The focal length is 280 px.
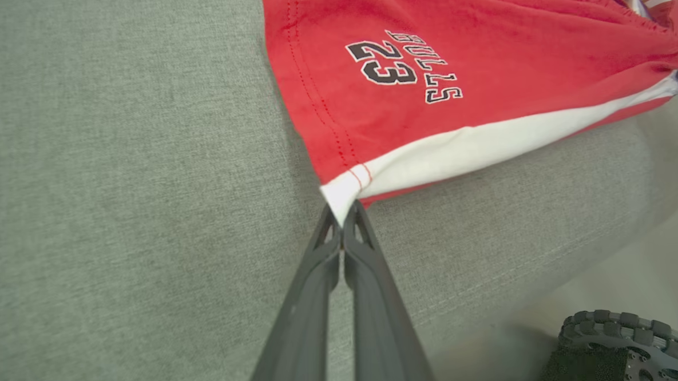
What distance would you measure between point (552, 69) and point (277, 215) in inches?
8.11

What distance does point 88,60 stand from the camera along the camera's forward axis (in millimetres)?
125

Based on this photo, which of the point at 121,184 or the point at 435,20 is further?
the point at 435,20

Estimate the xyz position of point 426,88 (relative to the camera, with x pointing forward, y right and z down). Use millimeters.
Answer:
(150, 48, -55)

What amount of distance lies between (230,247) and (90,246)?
52 mm

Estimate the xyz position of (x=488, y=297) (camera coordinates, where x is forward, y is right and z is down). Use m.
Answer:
(0.159, 0.085, 0.061)

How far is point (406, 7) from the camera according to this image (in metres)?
0.172

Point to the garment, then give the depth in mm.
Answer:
(431, 67), 158 mm

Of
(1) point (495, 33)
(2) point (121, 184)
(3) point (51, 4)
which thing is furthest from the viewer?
(1) point (495, 33)

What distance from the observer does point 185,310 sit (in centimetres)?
11.1

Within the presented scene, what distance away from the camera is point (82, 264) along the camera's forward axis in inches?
4.05

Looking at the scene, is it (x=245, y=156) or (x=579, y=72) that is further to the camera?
(x=579, y=72)

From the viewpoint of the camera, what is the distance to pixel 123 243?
0.108m

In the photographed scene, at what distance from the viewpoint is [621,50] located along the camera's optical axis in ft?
0.591

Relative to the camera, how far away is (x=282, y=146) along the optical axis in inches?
5.23

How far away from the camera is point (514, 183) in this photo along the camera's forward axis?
16.7cm

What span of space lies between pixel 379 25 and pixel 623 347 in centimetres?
45.7

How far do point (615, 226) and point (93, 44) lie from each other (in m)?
0.352
